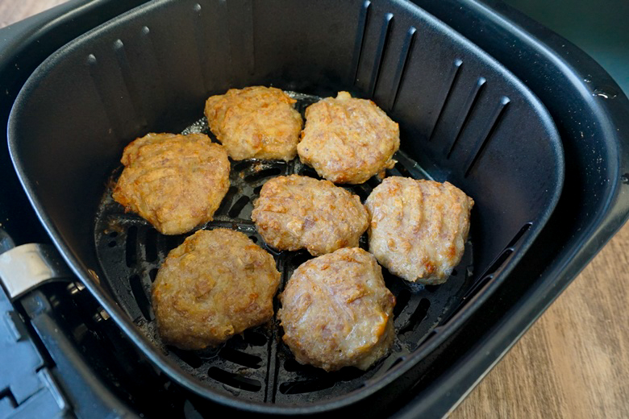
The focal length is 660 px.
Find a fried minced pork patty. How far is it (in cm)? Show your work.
Location: (214, 288)
Endpoints: (157, 327), (267, 253)
Apparent size = sqrt((267 - 157)^2 + (327 - 253)^2) = 133 px
Physical size: about 6.4 cm
Distance = focal length * physical size / apparent size = 660 * 6.4 / 133 = 31.8 cm
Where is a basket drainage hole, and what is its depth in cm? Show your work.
Location: (234, 379)
Endpoints: (207, 371), (261, 387)
Apparent size = sqrt((261 - 207)^2 + (387 - 371)^2) = 56 px
Physical size: about 2.7 cm
Distance = focal length * physical size / apparent size = 660 * 2.7 / 56 = 31.8 cm
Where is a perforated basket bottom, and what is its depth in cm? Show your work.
Location: (262, 344)
Endpoints: (97, 254), (430, 331)
Apparent size = sqrt((430 - 97)^2 + (331 - 254)^2) = 342 px
Physical size: about 17.4 cm
Distance = focal length * physical size / apparent size = 660 * 17.4 / 342 = 33.6 cm
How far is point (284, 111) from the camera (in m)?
0.38
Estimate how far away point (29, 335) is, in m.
0.26
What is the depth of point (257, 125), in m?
0.37
